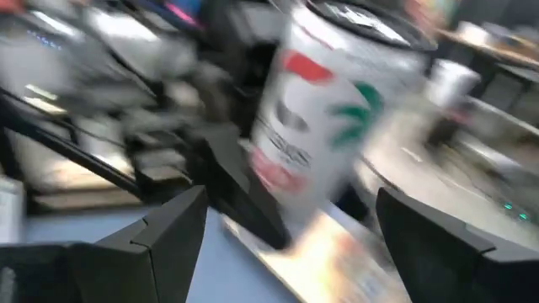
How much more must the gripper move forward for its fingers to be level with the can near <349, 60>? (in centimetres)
0.7 cm.

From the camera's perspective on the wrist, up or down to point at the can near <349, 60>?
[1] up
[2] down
[1] up

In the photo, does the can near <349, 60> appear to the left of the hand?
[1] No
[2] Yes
[1] No

